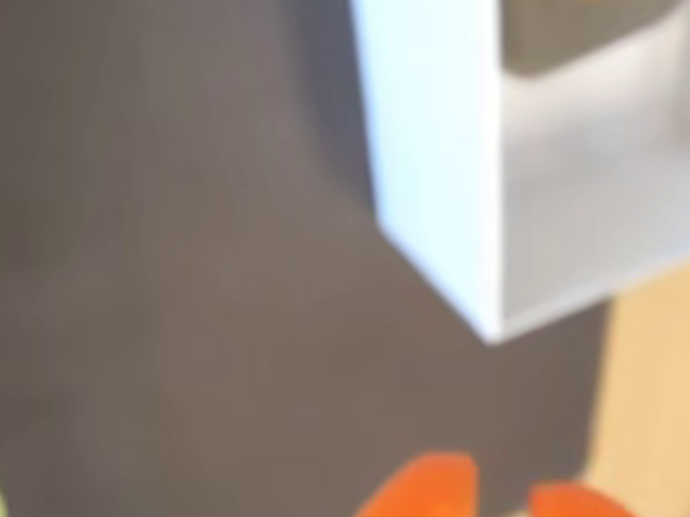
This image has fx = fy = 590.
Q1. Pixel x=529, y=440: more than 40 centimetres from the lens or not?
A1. No.

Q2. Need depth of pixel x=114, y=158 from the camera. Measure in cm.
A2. 18.6 centimetres.

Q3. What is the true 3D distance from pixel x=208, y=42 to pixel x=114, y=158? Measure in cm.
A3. 4.3 centimetres.

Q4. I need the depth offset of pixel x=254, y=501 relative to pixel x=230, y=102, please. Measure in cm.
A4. 7.2 centimetres.

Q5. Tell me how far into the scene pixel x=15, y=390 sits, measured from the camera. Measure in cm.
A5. 21.1 centimetres.

